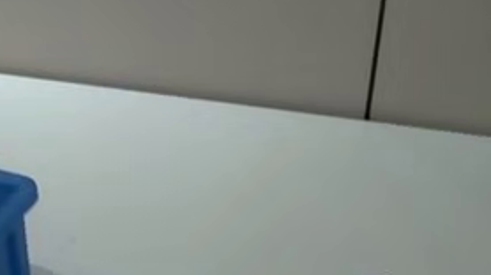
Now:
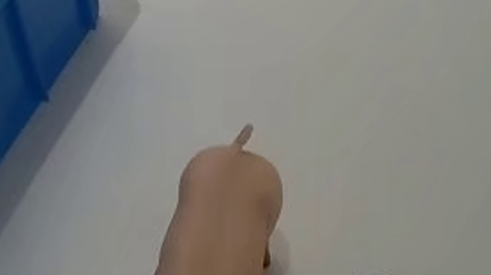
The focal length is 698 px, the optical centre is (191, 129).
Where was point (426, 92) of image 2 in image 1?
out of view
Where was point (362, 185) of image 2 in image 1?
out of view
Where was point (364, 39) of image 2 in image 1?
out of view
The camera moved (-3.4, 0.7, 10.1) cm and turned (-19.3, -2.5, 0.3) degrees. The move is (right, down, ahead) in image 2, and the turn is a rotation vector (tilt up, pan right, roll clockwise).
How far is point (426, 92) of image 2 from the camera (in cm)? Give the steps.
Same point in image 1: out of view, so can't triangulate
Estimated depth ≈ 28.3 cm
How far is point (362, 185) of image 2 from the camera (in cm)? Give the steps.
Same point in image 1: out of view, so can't triangulate
Estimated depth ≈ 25.2 cm
